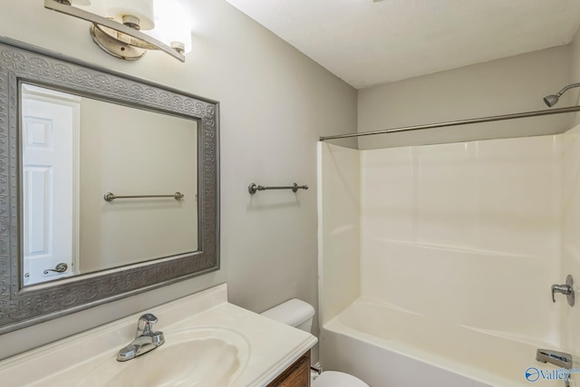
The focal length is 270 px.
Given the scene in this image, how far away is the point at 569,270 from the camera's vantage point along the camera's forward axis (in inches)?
63.8

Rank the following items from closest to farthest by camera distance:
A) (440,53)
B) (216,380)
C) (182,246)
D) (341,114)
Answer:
1. (216,380)
2. (182,246)
3. (440,53)
4. (341,114)

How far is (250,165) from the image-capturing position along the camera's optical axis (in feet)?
5.01

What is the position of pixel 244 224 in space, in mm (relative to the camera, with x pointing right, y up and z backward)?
(-252, -169, -1497)

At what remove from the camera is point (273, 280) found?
1.70 metres

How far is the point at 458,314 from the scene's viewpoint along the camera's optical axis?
2174 mm

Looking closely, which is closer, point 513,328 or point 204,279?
point 204,279

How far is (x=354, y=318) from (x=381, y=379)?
559 mm

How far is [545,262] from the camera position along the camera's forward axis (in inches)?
74.8

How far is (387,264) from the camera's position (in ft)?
8.21

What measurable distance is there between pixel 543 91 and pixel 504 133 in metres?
0.35

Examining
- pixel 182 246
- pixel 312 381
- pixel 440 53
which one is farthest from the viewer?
pixel 440 53

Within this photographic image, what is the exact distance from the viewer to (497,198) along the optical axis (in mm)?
2049

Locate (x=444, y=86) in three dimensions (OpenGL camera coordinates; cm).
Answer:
(130, 90, -229)

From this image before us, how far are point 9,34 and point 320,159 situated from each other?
1.68 metres

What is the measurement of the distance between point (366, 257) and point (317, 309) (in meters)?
0.77

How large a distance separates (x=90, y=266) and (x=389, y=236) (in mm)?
2239

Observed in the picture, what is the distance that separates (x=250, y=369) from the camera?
88cm

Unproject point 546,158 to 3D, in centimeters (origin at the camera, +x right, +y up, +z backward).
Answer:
(177, 24, -188)

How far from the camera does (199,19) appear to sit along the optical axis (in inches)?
49.8

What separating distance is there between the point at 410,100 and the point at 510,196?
111 centimetres

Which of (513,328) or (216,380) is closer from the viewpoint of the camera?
(216,380)
